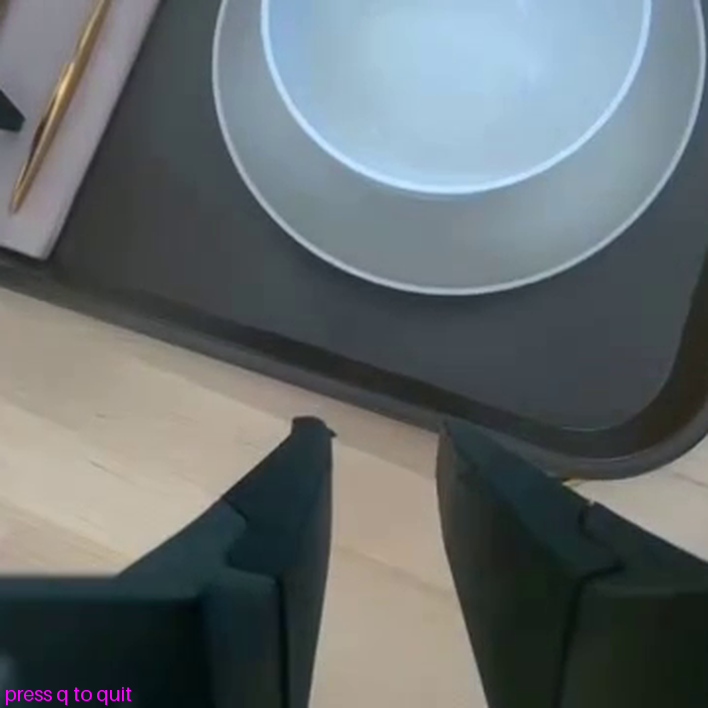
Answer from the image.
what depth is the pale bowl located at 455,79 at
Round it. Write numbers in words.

Thirty centimetres

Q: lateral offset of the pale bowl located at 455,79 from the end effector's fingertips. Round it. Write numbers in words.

Right: five centimetres

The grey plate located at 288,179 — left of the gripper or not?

Yes

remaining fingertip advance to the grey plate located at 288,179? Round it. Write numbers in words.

Twenty-two centimetres

